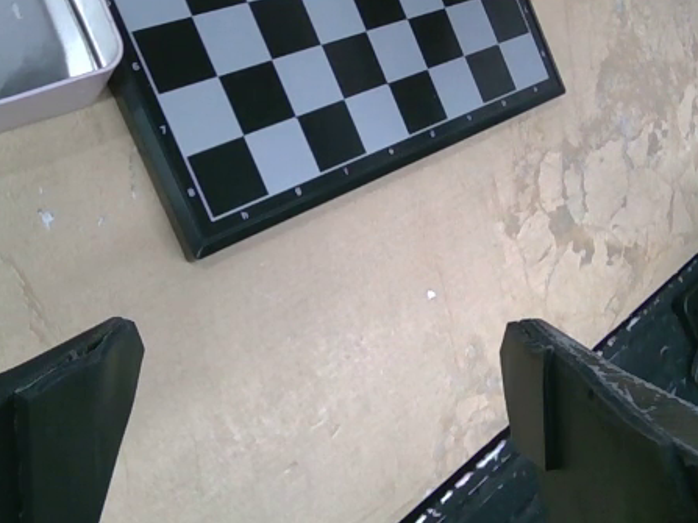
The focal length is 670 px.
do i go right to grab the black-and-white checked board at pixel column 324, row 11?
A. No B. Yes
A.
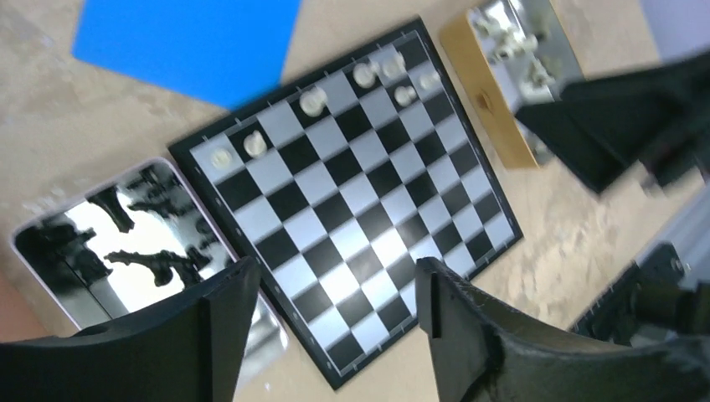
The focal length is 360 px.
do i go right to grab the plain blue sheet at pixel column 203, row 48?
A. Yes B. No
B.
